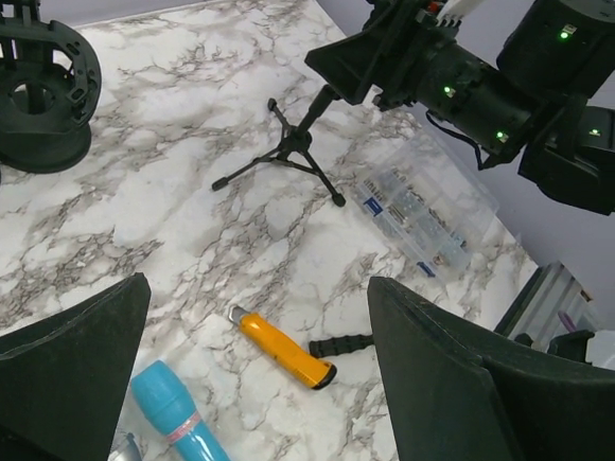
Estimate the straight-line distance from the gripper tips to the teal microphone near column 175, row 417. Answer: around 29cm
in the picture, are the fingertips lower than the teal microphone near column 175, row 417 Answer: no
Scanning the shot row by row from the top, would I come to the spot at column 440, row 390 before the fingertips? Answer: no
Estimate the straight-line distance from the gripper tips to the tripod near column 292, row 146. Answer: around 43cm
